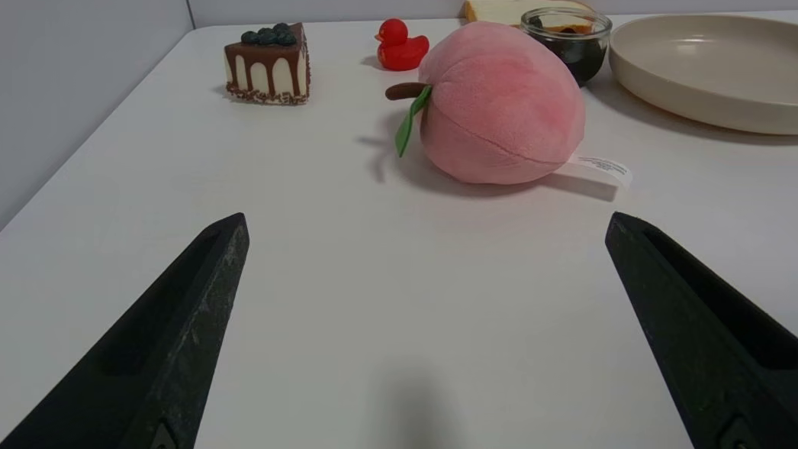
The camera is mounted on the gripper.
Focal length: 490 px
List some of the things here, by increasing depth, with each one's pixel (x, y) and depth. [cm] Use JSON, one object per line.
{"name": "pink plush peach", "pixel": [501, 108], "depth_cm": 27.9}
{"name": "chocolate cake slice", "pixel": [268, 66], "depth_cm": 41.0}
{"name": "glass bowl", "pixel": [580, 37], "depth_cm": 41.1}
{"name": "red rubber duck", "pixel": [396, 52], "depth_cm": 46.5}

